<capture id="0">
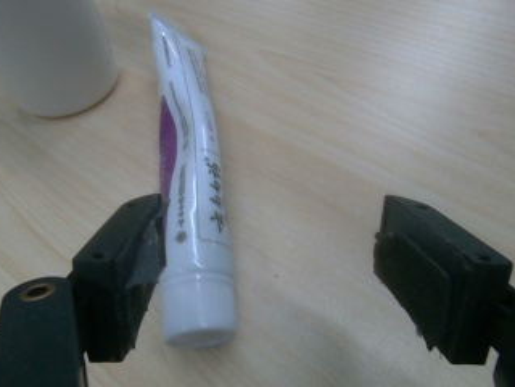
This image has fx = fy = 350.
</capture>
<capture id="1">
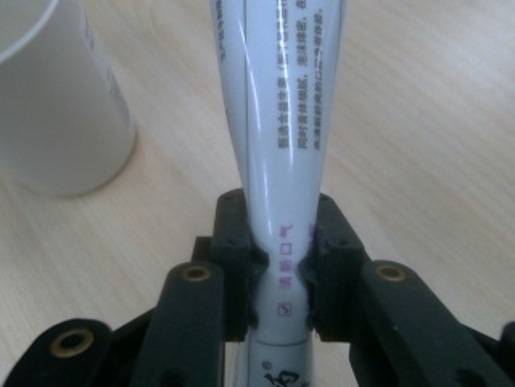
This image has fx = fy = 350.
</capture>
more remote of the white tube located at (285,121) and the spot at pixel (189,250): spot at pixel (189,250)
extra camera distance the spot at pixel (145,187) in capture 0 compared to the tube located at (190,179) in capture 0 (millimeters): 37
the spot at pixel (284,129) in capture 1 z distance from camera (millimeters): 79
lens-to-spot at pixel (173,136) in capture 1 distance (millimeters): 201
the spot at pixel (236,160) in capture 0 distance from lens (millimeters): 189
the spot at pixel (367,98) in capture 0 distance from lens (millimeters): 214
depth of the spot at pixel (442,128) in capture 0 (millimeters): 198
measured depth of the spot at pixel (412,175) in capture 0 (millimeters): 180
